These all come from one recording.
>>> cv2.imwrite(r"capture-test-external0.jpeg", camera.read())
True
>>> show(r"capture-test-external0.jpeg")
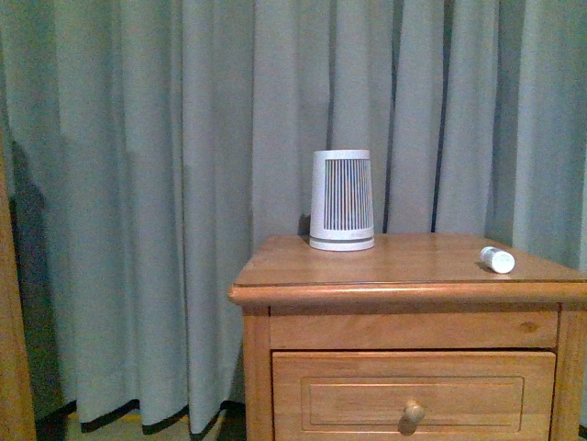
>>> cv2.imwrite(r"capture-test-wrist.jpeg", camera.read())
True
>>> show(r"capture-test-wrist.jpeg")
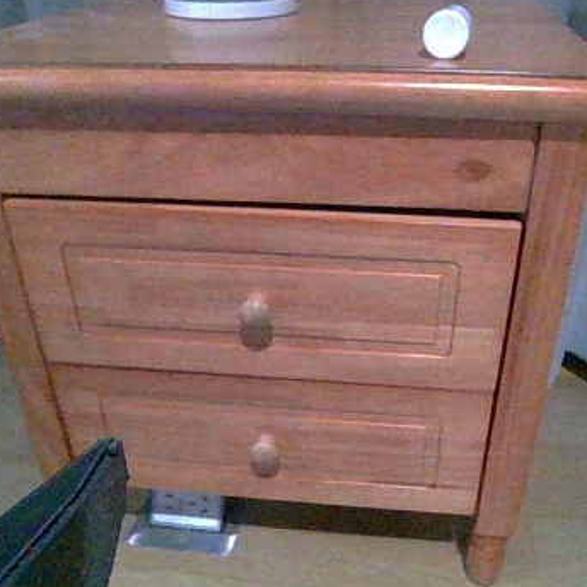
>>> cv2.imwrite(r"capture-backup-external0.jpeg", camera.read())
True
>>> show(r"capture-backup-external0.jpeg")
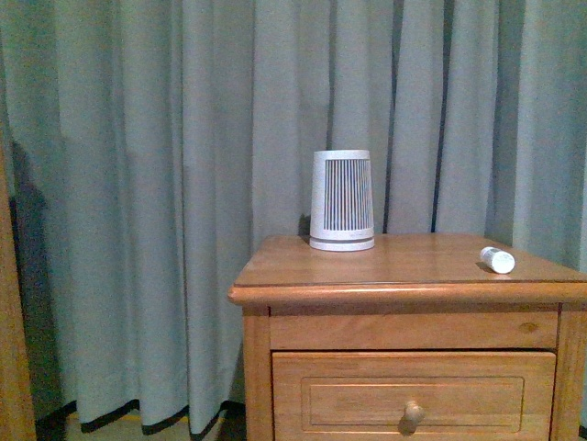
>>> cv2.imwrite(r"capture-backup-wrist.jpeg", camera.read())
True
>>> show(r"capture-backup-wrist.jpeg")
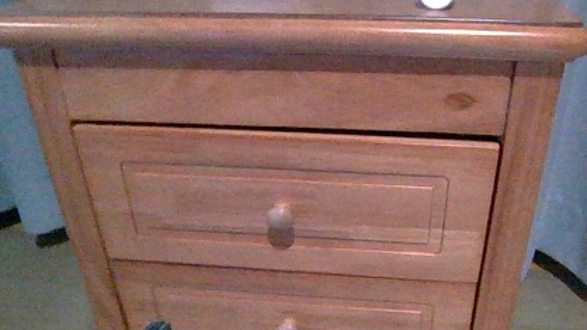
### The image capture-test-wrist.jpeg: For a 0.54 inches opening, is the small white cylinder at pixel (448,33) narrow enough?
No.

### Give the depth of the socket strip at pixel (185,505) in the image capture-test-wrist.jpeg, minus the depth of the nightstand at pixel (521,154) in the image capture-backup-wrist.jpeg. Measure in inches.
9.8

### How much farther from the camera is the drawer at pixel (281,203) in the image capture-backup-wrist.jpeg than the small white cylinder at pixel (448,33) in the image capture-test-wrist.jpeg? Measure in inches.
3.0

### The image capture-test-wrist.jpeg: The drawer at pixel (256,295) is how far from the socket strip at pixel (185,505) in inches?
12.4

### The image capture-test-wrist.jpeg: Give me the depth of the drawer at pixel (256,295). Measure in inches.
20.0

